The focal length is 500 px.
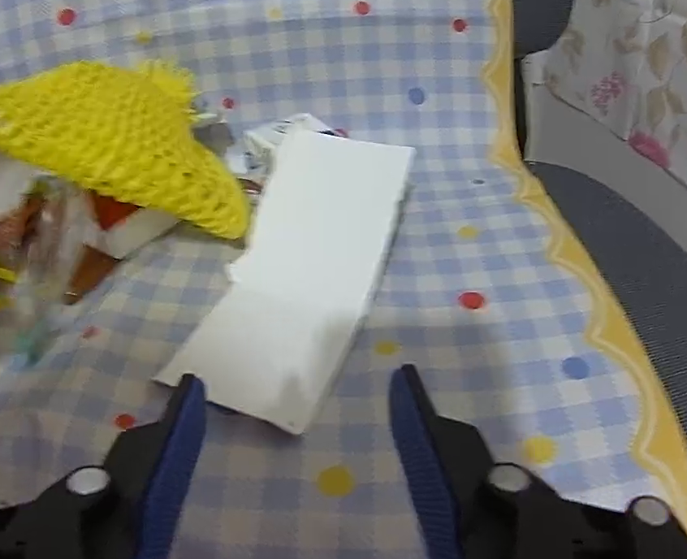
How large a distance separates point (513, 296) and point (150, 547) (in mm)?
245

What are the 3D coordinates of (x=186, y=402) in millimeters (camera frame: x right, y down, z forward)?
(-34, 27, 104)

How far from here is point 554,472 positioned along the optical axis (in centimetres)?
18.9

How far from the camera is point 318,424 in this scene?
0.704 feet

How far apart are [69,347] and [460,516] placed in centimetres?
22.7

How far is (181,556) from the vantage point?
0.546 ft

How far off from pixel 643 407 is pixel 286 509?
17.1 cm

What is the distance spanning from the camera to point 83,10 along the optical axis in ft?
1.082

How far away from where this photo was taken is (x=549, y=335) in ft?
0.820

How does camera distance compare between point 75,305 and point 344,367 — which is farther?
point 75,305

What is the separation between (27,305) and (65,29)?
24.0 cm

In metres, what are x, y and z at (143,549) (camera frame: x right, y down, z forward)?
(-0.030, 0.043, 0.066)

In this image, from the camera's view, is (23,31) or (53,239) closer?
(53,239)

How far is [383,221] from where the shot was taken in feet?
0.960

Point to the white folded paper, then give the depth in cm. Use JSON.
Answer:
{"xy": [304, 278], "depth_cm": 28.6}

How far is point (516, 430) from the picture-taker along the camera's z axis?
0.680ft

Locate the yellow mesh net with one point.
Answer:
(125, 140)

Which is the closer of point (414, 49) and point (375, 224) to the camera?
point (375, 224)

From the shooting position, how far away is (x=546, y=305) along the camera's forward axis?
10.50 inches
